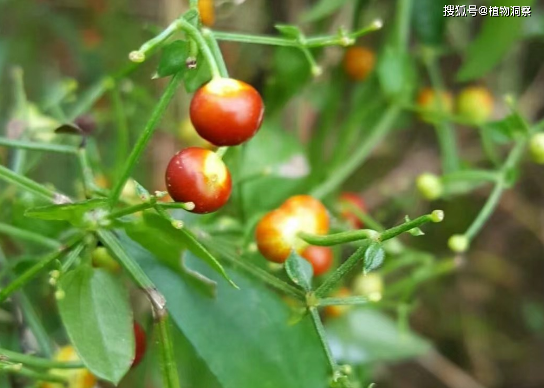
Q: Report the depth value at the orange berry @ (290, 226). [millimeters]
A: 103 millimeters.
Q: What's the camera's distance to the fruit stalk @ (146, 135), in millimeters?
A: 88 millimeters.
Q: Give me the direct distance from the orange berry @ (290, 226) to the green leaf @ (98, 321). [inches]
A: 0.8 inches.
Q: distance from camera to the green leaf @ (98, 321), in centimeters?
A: 9.5 centimeters.
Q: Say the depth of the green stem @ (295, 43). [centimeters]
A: 9.4 centimeters.
